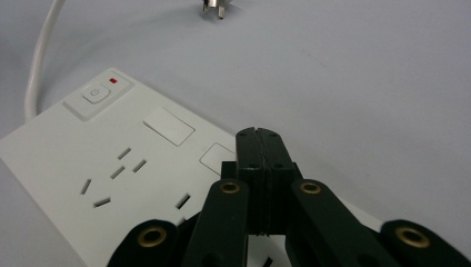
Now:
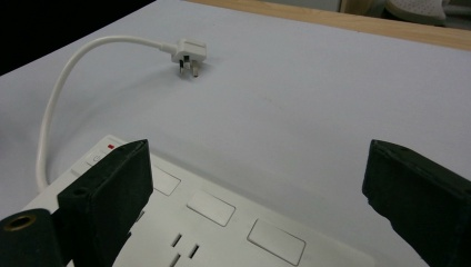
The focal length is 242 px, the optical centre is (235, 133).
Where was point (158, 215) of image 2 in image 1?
[163, 167]
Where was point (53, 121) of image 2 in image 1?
[52, 49]
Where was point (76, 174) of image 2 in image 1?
[68, 107]
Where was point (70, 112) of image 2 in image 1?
[72, 42]
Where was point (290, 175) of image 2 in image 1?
[326, 143]
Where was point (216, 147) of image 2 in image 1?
[238, 100]
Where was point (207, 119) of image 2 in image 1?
[230, 67]
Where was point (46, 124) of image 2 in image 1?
[40, 46]
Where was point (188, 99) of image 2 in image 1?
[209, 42]
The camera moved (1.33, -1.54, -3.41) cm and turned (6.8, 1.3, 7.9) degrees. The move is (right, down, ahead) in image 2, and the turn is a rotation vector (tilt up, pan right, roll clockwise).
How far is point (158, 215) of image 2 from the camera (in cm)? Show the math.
Same point in image 1: (163, 167)
Lens distortion: small
With the camera's turn undone = (163, 167) rotated by (-6.8, -1.3, -7.9) degrees = (163, 208)
Shift in y = 208 − 215 = -7 px, too small to triangulate
Depth by eye ≈ 15.1 cm
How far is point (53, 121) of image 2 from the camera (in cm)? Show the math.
Same point in image 1: (52, 49)
Lens distortion: small
With the camera's turn undone = (52, 49) rotated by (-6.8, -1.3, -7.9) degrees = (41, 104)
Shift in y = 104 − 121 = -17 px
Pixels from centre = 104 − 133 = -29 px
Depth = (focal length × move down − pixels from centre × move ahead) / shift = (242 × (-1.54) − (-29) × (-3.41)) / (-17) = (-372.68 − 98.89) / (-17) = -471.57 / (-17) = 27.7 cm
